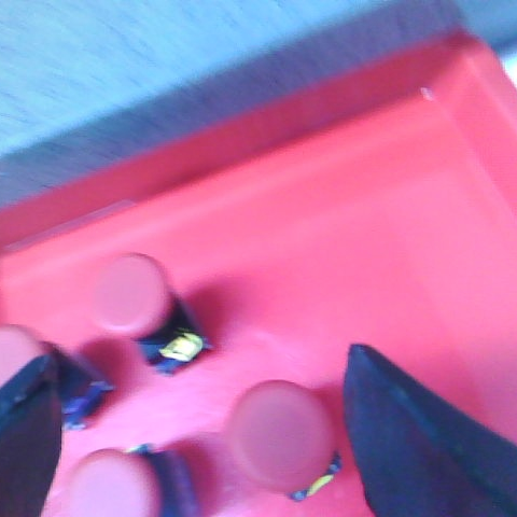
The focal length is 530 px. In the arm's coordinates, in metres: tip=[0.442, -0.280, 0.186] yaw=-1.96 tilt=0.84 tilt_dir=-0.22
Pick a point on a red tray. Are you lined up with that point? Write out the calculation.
Red tray: pixel (372, 215)
Going straight down, the gripper lands at: (252, 438)
Offset right in the picture ~ 0.065 m
Offset up in the picture ~ 0.121 m
Picture right, in the arm's axes = (cos(yaw), sin(yaw)) = (cos(-1.96), sin(-1.96)) = (-0.379, -0.925)
Picture up, in the arm's axes = (-sin(yaw), cos(yaw)) = (0.925, -0.379)
Move = offset right * picture right + offset up * picture up = 0.065 * (-0.379, -0.925) + 0.121 * (0.925, -0.379) = (0.087, -0.106) m
Target = tip + move = (0.442, -0.280) + (0.087, -0.106) = (0.529, -0.386) m
Distance to move = sqrt(0.087**2 + (-0.106)**2) = 0.137 m
Lined up (within 0.02 m)? 0.137 >= 0.02, so no
